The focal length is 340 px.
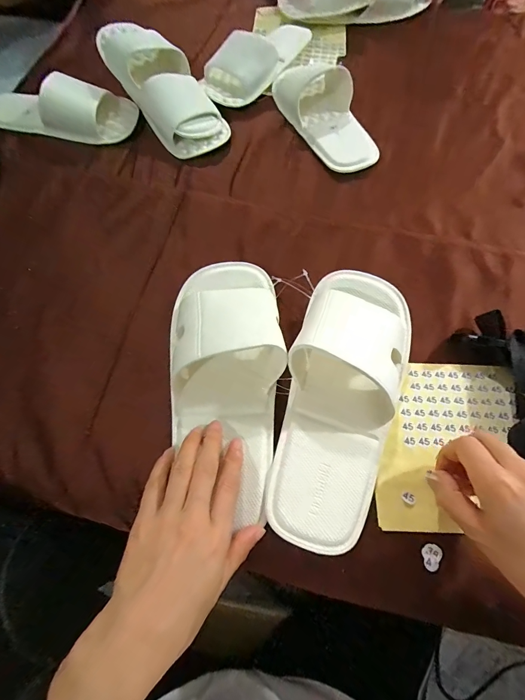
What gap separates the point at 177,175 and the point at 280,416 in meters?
0.370

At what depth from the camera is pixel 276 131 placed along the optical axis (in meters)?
0.514

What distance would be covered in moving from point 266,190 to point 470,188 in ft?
0.913

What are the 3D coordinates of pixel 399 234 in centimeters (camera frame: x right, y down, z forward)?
(17.5, -14.7, 43.4)

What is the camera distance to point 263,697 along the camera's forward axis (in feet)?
1.132

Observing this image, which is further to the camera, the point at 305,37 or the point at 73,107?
the point at 305,37

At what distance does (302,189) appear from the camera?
472 mm

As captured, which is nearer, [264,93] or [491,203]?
[491,203]

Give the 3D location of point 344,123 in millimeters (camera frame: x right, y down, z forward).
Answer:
(120, -332, 497)

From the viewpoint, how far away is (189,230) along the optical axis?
440mm

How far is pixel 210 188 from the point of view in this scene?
0.462 metres

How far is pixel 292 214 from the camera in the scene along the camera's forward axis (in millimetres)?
455

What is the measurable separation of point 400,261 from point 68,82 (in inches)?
19.12

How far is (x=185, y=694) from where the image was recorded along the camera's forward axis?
347mm

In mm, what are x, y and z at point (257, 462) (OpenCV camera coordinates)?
(-5, 103, 310)

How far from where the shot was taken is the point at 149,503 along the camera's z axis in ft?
0.859

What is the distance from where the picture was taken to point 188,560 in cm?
23.4

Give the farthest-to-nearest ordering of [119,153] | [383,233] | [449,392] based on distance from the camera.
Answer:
[119,153] > [383,233] > [449,392]

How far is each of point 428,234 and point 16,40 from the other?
936 mm

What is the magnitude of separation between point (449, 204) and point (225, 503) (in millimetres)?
461

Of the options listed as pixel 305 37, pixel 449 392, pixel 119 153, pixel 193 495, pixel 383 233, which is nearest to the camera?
pixel 193 495

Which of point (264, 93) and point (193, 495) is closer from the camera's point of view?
point (193, 495)

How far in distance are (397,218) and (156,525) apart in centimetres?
44.4
